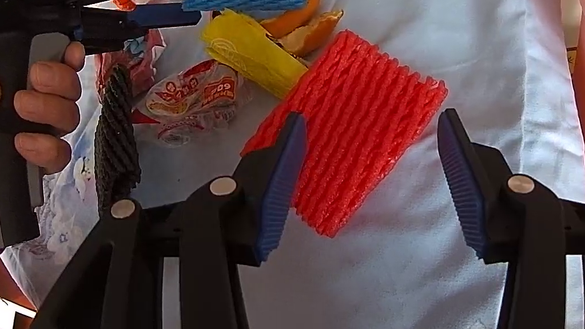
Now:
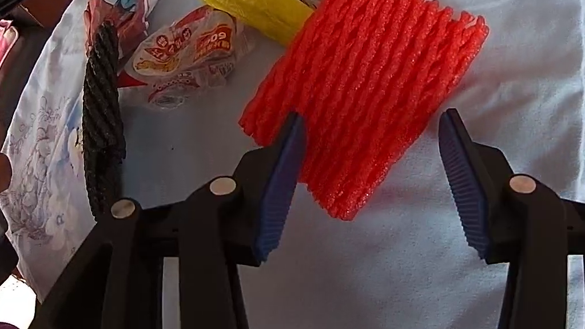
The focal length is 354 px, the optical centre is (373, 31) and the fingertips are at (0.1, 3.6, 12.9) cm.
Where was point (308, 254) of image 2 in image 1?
[298, 266]
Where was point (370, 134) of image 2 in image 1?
[351, 169]
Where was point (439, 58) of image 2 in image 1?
[407, 112]
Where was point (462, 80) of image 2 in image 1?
[425, 130]
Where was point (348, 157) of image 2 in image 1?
[333, 186]
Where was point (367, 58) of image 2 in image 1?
[349, 109]
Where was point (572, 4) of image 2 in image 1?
[518, 67]
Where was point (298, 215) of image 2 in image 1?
[291, 231]
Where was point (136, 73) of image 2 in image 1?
[149, 112]
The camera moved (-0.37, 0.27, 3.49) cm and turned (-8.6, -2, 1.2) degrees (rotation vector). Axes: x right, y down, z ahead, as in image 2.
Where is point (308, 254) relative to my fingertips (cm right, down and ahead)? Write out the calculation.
In image 1: (298, 266)
Lens distortion: too large to triangulate
Estimated depth: about 11.4 cm
Right of the camera: about -2.5 cm
Down from the camera: about 8.5 cm
Offset = (right, down, depth) - fingertips = (-2.5, 8.5, 11.4) - (0.1, 3.6, 12.9) = (-2.6, 4.9, -1.5) cm
Between the fingers? no
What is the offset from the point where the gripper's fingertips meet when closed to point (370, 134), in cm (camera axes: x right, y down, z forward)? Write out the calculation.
In image 1: (351, 169)
Lens distortion: too large to triangulate
Estimated depth: about 11.9 cm
Right of the camera = (x - centre x) * depth / focal length = (370 - 373) * 11.9 / 354 = -0.1 cm
Down from the camera = (y - centre y) * depth / focal length = (134 - 31) * 11.9 / 354 = 3.5 cm
Offset = (right, down, depth) - fingertips = (-0.1, 3.5, 11.9) - (0.1, 3.6, 12.9) = (-0.2, -0.1, -1.0) cm
Between the fingers? yes
